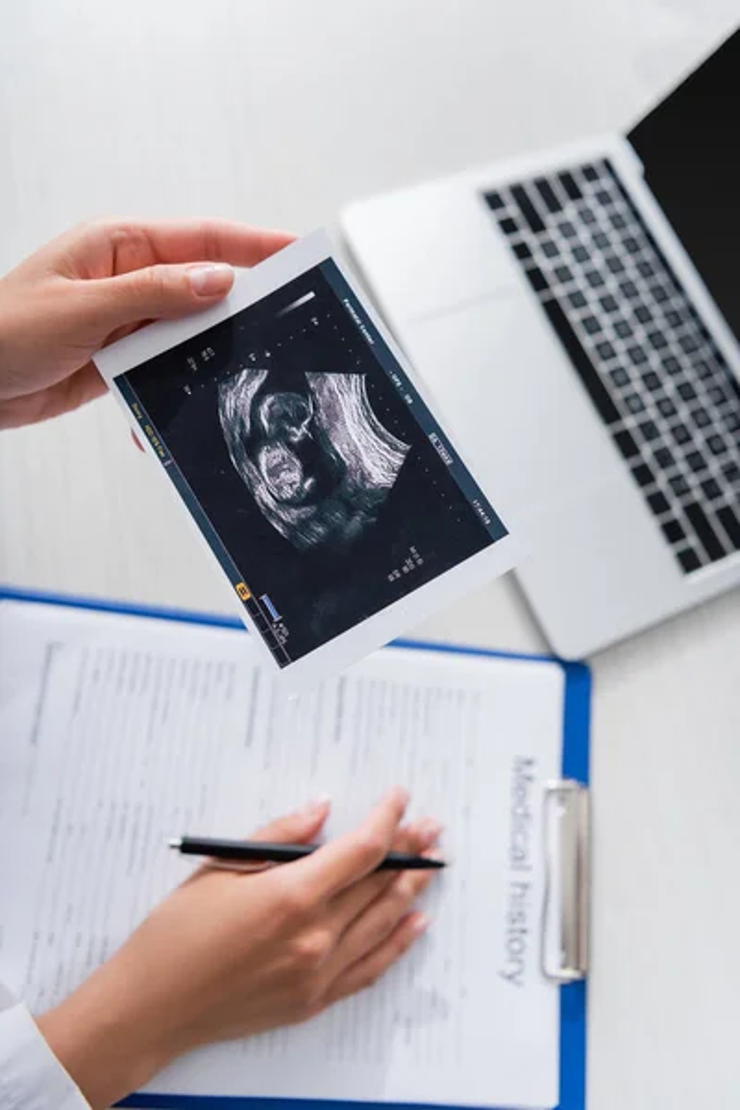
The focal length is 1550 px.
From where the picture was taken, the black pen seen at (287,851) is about 734 mm away.
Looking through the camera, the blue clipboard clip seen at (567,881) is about 761 mm away.
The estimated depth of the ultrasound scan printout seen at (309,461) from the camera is 656 mm.
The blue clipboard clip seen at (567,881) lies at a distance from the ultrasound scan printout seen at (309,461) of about 257 mm.
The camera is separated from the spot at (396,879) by 749 mm.
